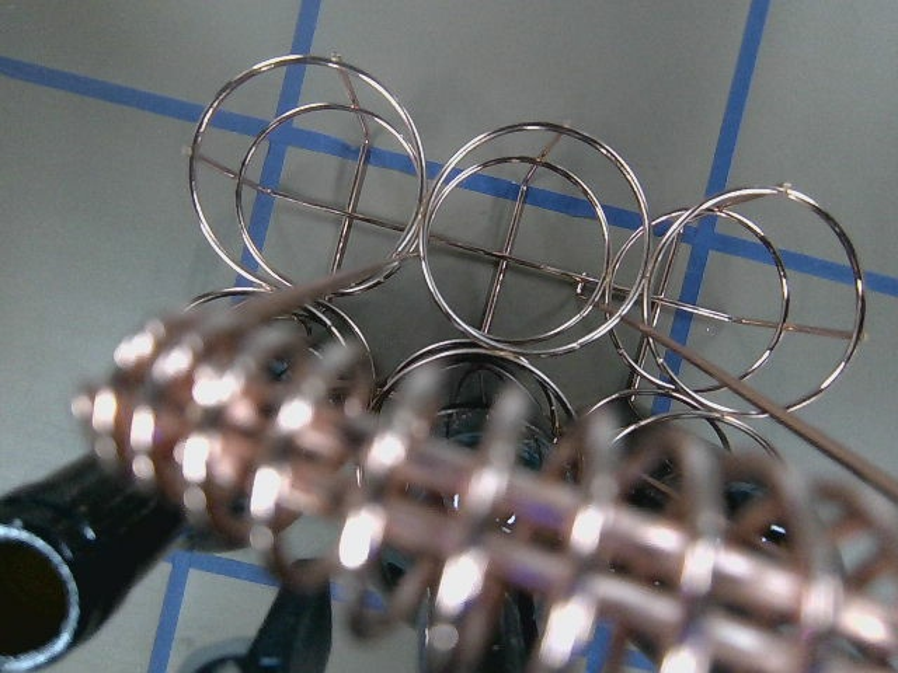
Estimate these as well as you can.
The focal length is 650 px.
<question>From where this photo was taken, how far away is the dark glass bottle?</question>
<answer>10.7 centimetres.</answer>
